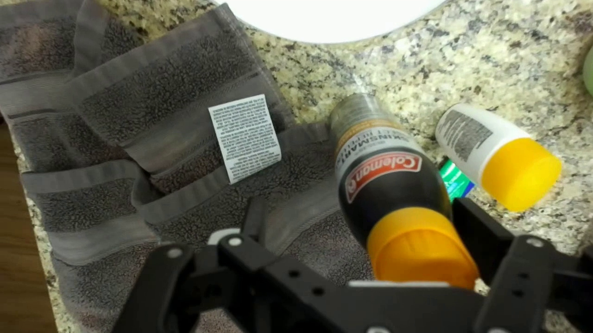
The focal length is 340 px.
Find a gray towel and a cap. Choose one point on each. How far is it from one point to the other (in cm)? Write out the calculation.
Gray towel: at (180, 134), depth ~ 26.8 cm
Cap: at (421, 245), depth ~ 11.6 cm
Offset across the image ~ 14.4 cm
Depth offset = 26.8 - 11.6 = 15.2 cm
Distance = sqrt(offset across the image**2 + depth offset**2) = sqrt(14.4**2 + 15.2**2) = 20.9 cm
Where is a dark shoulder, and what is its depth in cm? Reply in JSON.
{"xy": [377, 208], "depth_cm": 14.0}
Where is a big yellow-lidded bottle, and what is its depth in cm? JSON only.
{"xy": [394, 189], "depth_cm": 14.2}
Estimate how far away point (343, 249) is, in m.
0.318
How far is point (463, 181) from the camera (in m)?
0.294
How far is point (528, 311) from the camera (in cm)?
7.7
